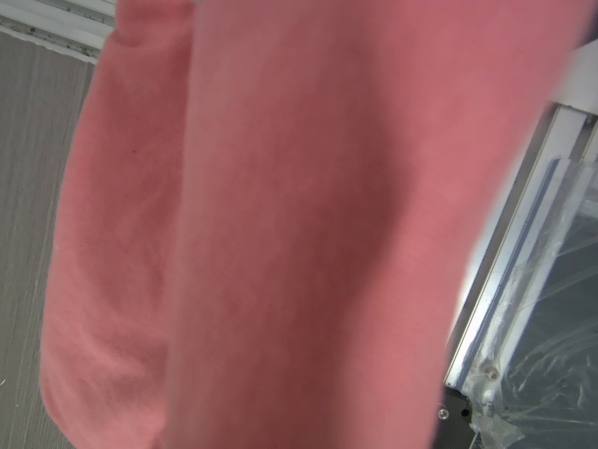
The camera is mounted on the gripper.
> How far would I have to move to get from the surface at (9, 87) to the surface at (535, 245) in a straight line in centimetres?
44.2 cm
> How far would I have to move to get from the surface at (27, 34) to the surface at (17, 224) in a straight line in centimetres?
14.7 cm
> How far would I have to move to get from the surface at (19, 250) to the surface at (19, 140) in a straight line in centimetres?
8.9 cm
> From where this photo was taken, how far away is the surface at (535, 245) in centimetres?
21.7 cm
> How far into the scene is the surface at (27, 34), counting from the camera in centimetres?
18.0 cm
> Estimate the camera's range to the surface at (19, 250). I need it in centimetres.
19.5 cm
